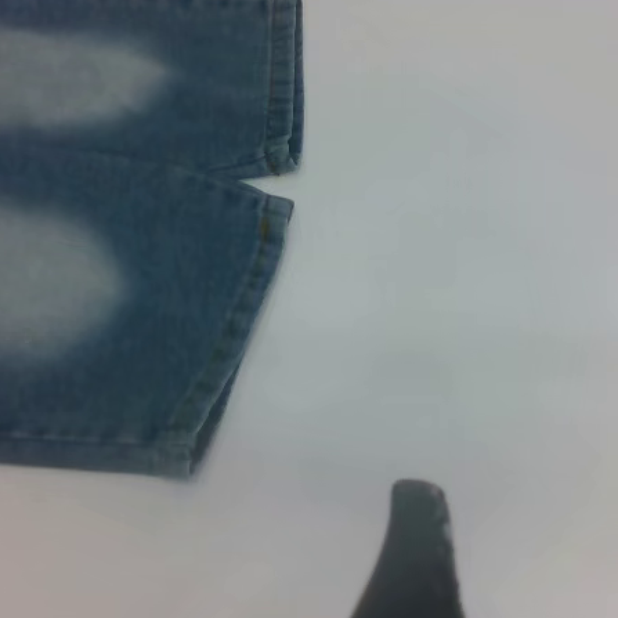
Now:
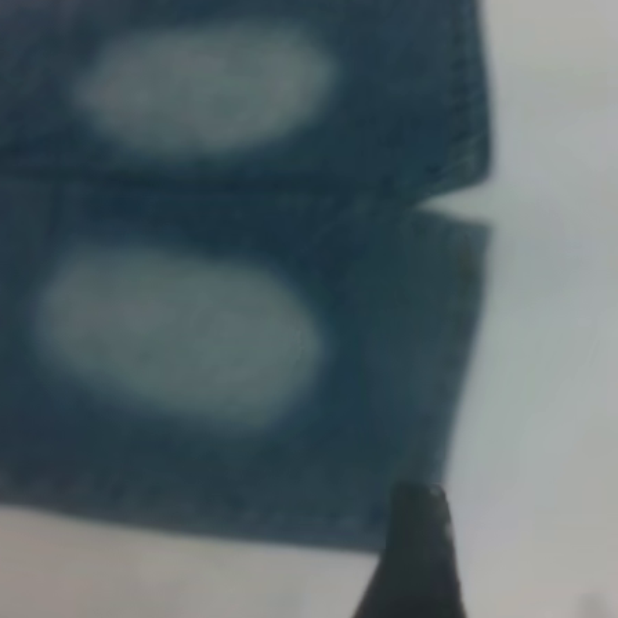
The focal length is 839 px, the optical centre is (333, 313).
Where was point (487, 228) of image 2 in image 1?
[290, 202]
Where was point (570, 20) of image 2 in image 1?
[373, 63]
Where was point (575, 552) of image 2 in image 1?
[344, 472]
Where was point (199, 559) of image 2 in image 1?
out of view
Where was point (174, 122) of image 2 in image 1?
[4, 97]
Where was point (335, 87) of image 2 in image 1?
[164, 88]
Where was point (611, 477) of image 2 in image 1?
[381, 408]
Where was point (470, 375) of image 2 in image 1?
[262, 320]
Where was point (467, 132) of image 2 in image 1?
[280, 133]
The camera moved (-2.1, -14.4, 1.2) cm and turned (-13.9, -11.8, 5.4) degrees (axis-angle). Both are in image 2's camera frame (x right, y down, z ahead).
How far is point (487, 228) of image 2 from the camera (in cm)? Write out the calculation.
In image 1: (290, 202)
Lens distortion: small
With the camera's turn undone = (290, 202) rotated by (13.9, 11.8, -5.4) degrees = (446, -23)
Shift in y = -23 − 228 = -251 px
Pixels from centre = -23 − 313 = -336 px
Depth = (focal length × move down − pixels from centre × move ahead) ÷ shift = (839 × (-14.4) − (-336) × 1.2) ÷ (-251) = (-12081.6 − (-403.2)) ÷ (-251) = -11678.4 ÷ (-251) = 46.5 cm
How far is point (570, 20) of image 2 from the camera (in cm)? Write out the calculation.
In image 1: (373, 63)
Lens distortion: small
With the camera's turn undone = (373, 63) rotated by (13.9, 11.8, -5.4) degrees = (528, -206)
Shift in y = -206 − 20 = -226 px
Pixels from centre = -206 − 313 = -519 px
Depth = (focal length × move down − pixels from centre × move ahead) ÷ shift = (839 × (-14.4) − (-519) × 1.2) ÷ (-226) = (-12081.6 − (-622.8)) ÷ (-226) = -11458.8 ÷ (-226) = 50.7 cm
